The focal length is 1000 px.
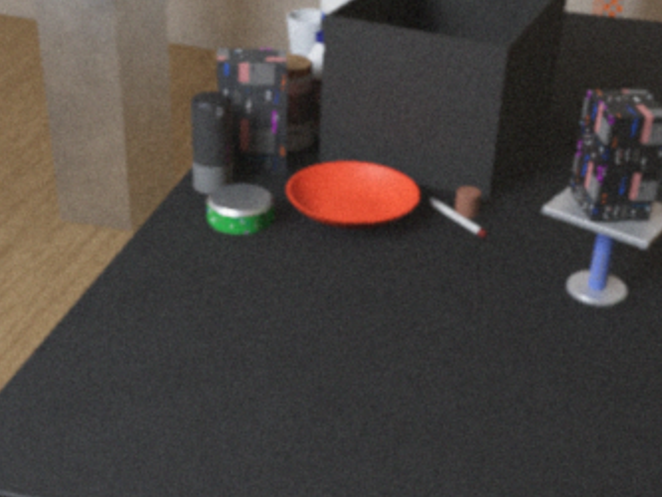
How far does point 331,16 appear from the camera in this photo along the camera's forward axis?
1.371 meters

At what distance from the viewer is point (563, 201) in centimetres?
115.1

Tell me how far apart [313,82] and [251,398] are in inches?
24.32

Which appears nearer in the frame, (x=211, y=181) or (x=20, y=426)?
(x=20, y=426)

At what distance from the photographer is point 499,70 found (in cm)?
130.5

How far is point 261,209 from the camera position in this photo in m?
1.279

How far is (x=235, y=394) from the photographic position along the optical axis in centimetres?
100.9

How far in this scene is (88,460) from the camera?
0.922m

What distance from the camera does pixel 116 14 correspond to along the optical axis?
276.8 cm

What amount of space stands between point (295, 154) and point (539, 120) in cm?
42.0

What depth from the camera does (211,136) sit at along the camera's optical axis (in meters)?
1.330

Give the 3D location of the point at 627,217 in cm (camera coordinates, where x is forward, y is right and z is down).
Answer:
(111.0, 33.2, -3.5)

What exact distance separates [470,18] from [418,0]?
9.5 centimetres

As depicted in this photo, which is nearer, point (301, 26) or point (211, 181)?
point (211, 181)

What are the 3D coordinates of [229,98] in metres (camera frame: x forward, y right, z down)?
(1.336, -0.134, -0.199)

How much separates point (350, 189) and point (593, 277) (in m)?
0.373

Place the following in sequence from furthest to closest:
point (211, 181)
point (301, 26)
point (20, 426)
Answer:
point (301, 26), point (211, 181), point (20, 426)
